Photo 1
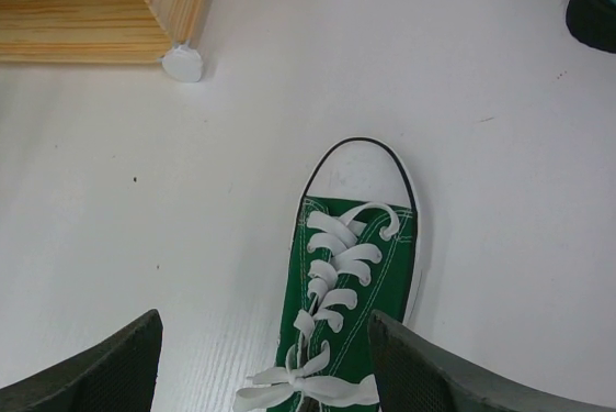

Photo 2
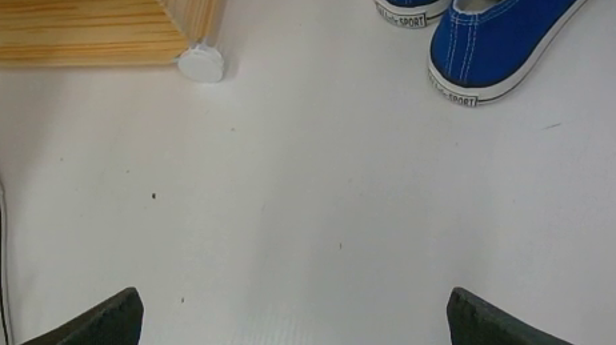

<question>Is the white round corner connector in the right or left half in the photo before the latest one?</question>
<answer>Left</answer>
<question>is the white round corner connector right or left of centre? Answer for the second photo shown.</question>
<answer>Left</answer>
